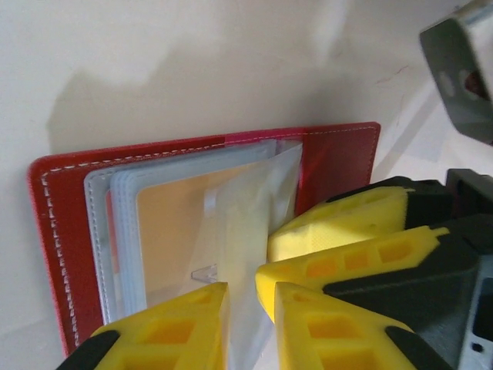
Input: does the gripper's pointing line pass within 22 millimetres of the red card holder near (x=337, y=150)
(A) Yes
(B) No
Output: B
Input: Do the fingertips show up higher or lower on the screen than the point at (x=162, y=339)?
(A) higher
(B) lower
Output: A
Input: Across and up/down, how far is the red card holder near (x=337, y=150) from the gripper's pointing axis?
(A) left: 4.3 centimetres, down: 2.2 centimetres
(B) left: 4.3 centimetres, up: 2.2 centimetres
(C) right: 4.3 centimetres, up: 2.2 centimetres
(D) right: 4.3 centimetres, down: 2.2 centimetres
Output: C
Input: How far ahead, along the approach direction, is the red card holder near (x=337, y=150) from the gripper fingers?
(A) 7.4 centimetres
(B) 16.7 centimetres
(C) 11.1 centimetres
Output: A
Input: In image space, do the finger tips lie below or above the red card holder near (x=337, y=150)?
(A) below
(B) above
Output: A
